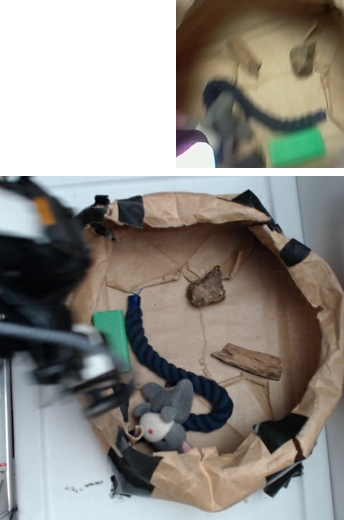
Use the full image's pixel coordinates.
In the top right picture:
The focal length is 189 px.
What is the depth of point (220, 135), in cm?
19.6
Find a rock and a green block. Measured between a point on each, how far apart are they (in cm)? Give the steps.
Rock: pixel (302, 58), depth ≈ 22.8 cm
Green block: pixel (296, 147), depth ≈ 20.6 cm
Offset in the image plane ≈ 10.0 cm
Depth offset = 22.8 - 20.6 = 2.2 cm
Total distance = sqrt(offset in the image plane^2 + depth offset^2) = sqrt(10.0^2 + 2.2^2) = 10.2 cm
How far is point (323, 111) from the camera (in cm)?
22.9
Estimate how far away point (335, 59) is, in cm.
24.7
